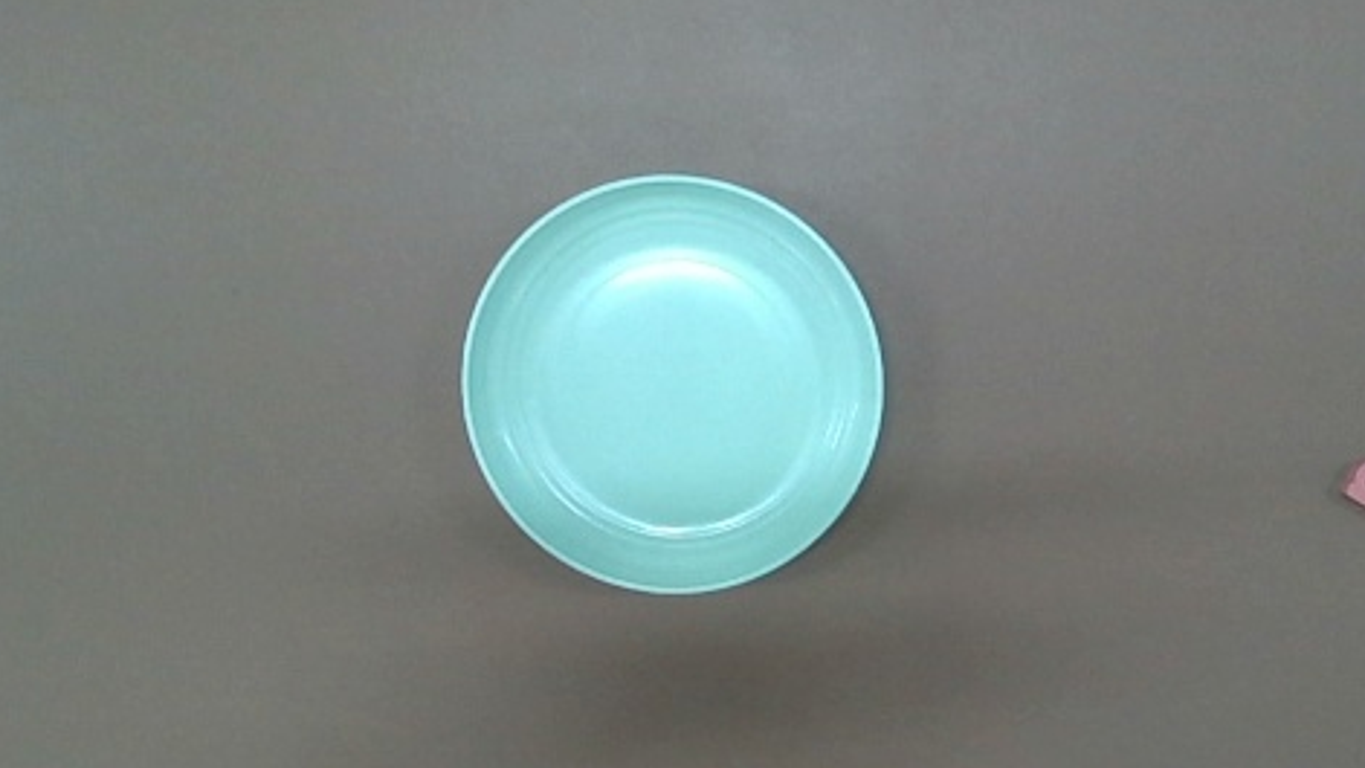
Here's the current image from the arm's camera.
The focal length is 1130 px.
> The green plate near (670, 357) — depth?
545 millimeters
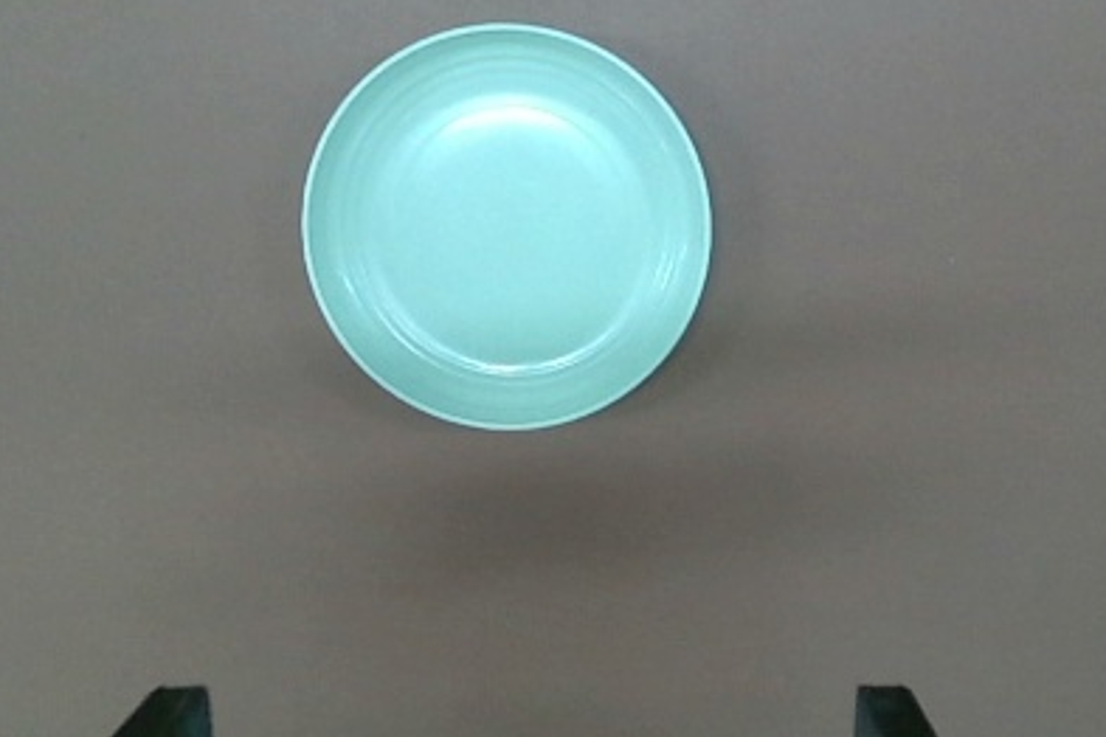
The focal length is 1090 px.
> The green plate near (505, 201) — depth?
545 millimeters
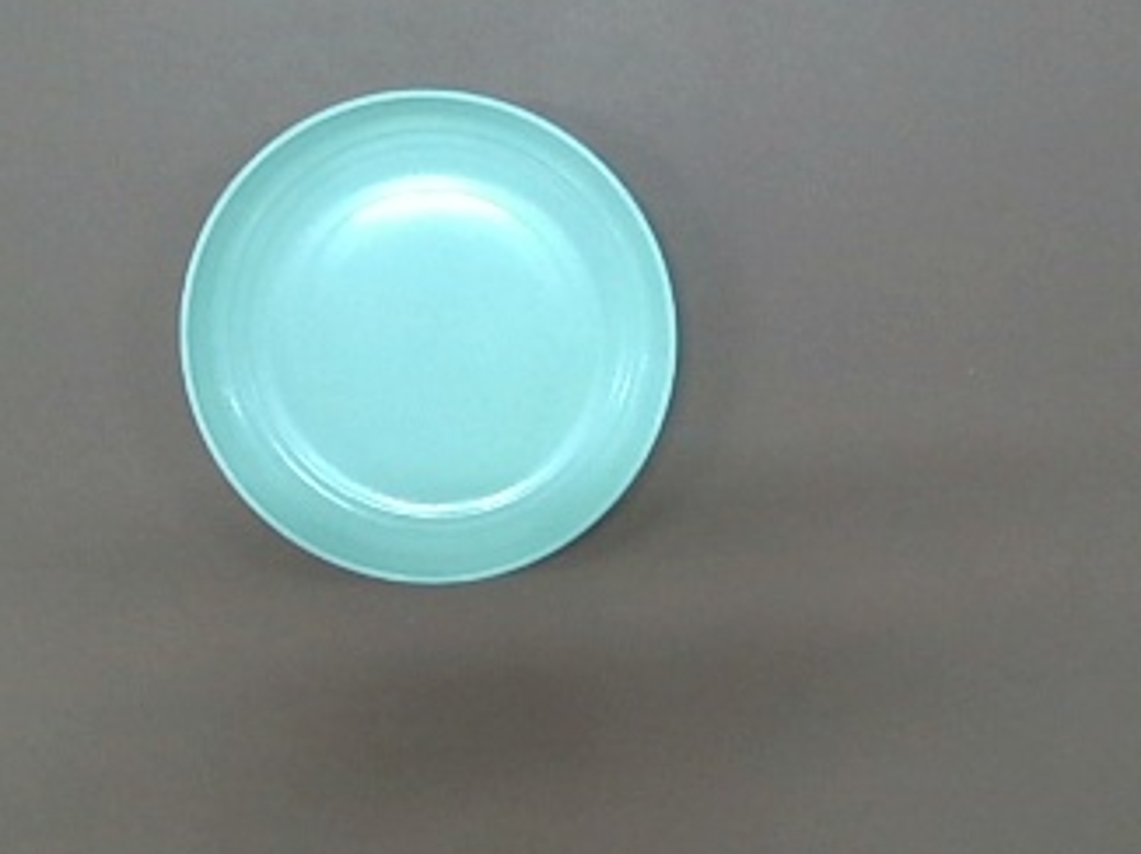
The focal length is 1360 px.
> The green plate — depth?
557 millimeters
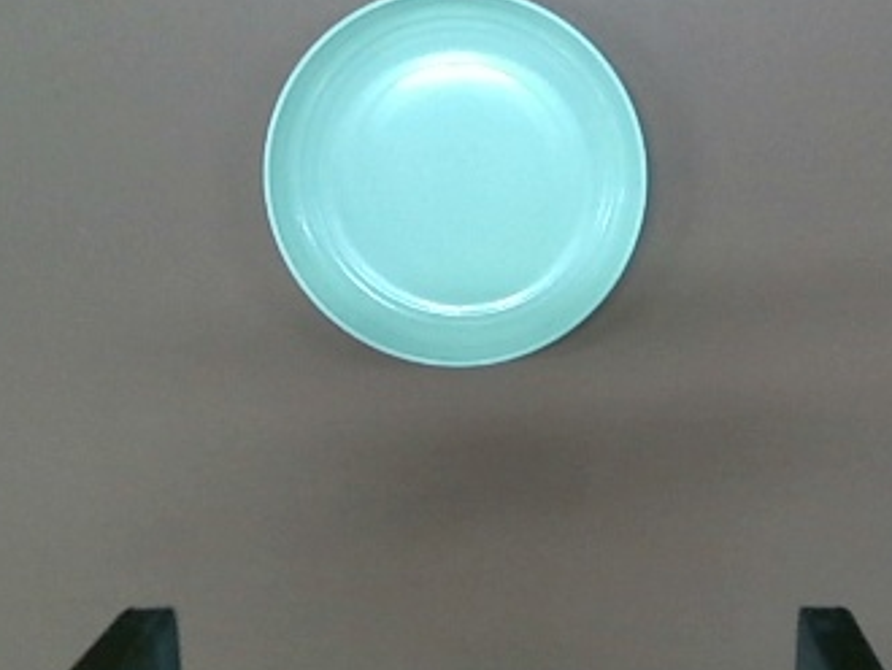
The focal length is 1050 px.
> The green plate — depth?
557 millimeters
